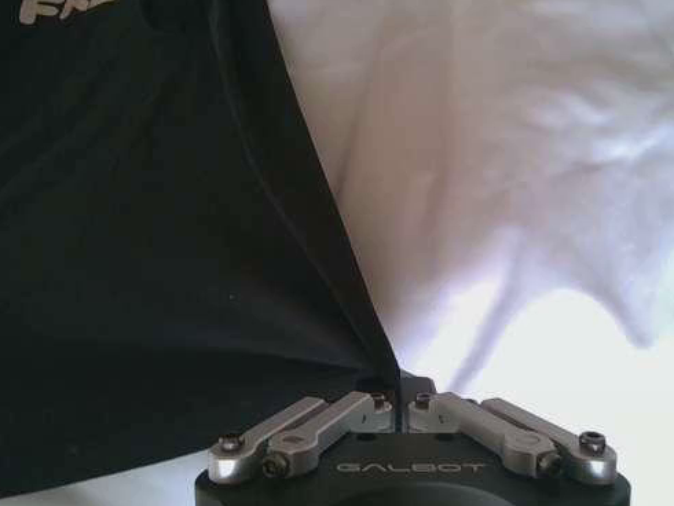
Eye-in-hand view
> Camera-to-shirt at (x=127, y=233) range? No need to be exact. Reply in plain English.
Its depth is about 13 in.
> Pixel (x=466, y=252) and pixel (x=135, y=139): which one is nearer to the camera? Reply in plain English.
Pixel (x=466, y=252), by the look of it.
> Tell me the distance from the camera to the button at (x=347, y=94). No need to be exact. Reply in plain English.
This image doesn't seem to have a button in it.
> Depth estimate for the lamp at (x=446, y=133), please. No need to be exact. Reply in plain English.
I can't find the lamp in this picture.
